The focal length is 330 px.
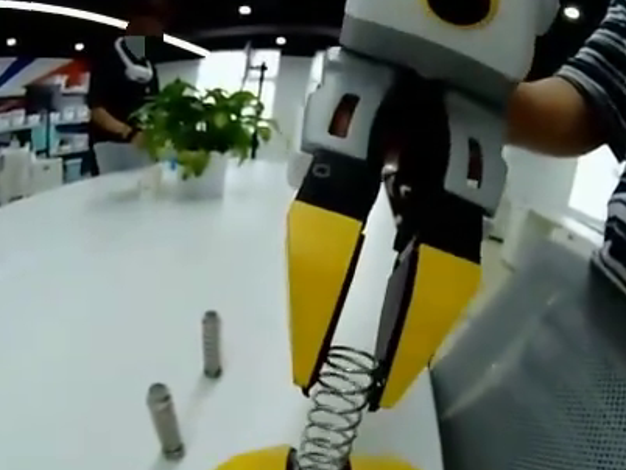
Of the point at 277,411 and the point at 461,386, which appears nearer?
the point at 277,411

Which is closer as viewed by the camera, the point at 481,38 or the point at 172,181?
the point at 481,38

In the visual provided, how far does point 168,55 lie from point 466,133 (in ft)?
19.742

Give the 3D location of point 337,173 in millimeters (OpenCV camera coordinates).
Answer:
(7, -19, 100)

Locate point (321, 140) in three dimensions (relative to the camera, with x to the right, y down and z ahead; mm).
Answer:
(3, -31, 106)

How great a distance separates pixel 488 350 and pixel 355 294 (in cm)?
19.9

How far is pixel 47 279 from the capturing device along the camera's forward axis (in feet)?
1.152

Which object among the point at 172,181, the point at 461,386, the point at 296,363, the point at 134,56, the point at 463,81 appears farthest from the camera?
the point at 134,56

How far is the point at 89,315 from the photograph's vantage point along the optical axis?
0.293m

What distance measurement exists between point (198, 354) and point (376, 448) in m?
0.171

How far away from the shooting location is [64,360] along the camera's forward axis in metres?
0.220

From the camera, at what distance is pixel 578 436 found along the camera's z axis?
127mm

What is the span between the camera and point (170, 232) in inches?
22.60

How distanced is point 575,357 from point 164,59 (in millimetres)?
6117

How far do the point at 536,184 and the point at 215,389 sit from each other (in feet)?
14.509

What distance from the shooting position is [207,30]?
415.4 cm

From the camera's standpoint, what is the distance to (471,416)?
22.1 cm

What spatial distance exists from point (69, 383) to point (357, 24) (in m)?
0.308

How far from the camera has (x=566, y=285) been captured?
0.641 ft

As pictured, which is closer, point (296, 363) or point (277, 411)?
point (296, 363)

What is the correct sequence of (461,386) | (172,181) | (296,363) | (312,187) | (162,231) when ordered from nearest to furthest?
(296,363) → (312,187) → (461,386) → (162,231) → (172,181)

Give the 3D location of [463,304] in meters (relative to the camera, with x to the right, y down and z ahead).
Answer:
(0.041, 0.018, 0.082)

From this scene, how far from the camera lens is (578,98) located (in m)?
0.255
